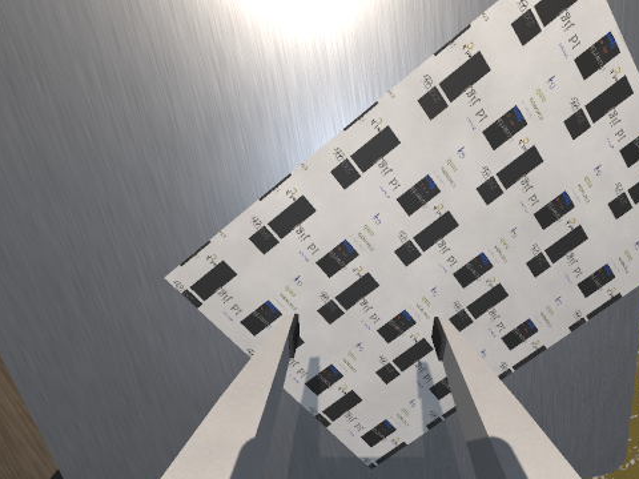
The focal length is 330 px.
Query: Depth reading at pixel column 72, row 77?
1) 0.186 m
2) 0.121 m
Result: 1
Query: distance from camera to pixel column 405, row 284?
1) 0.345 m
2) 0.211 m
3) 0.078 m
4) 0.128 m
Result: 2
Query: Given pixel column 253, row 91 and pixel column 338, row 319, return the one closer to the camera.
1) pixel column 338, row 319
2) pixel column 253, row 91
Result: 2
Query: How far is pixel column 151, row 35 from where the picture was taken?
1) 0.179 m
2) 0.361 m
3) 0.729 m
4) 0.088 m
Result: 1
